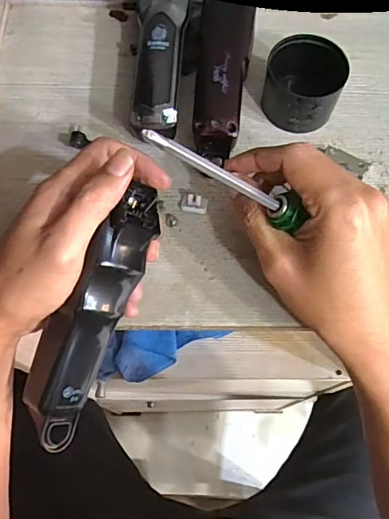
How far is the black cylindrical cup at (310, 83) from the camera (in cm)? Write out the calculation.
Edge pixels: (305, 33), (305, 133)
Actual size ≈ 8.1 cm
Apparent size = 133 - 33 = 100 px
Focal length ≈ 470 px
Distance = focal length × actual size / apparent size = 470 × 8.1 / 100 = 38.1 cm
